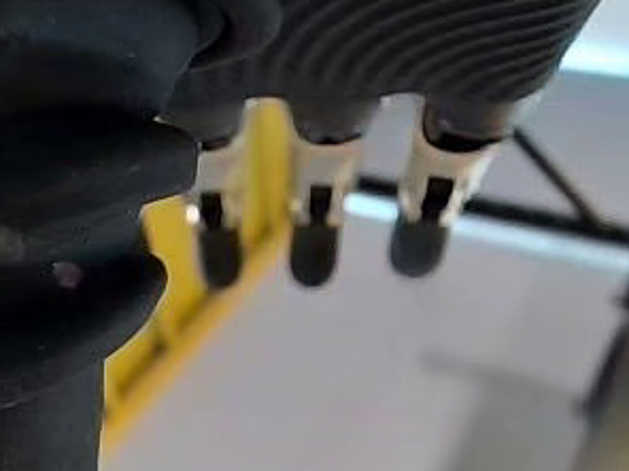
Estimate how far from the lens point x=73, y=215 is. Tell me briefly.
Answer: I'd estimate 0.060 m.
Find the depth of point x=457, y=7. Tell me briefly.
Answer: Approximately 0.092 m.
Is point x=75, y=249 or point x=232, y=158 the nearer one? Tell me briefly.
Answer: Should be point x=75, y=249.
How much farther off is point x=389, y=26 than point x=30, y=353? Tell me briefly.
Answer: Roughly 0.035 m farther from the camera.
